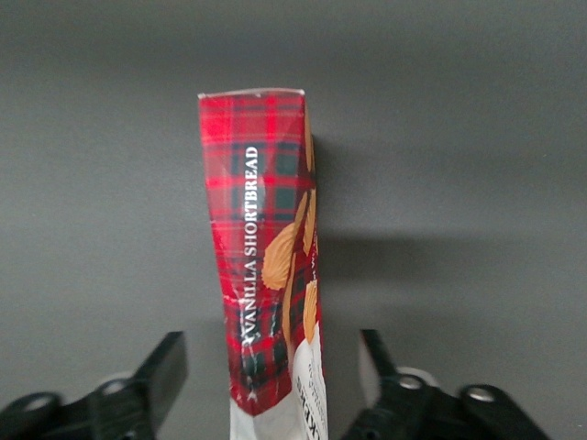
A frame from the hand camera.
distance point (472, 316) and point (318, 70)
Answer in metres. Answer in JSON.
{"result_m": 0.187}
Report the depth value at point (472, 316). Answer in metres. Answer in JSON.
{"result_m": 0.229}
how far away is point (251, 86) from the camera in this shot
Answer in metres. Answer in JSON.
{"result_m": 0.228}
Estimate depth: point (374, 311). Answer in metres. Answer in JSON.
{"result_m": 0.231}
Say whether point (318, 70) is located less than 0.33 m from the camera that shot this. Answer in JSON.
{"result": true}
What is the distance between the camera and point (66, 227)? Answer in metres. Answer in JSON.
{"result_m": 0.236}
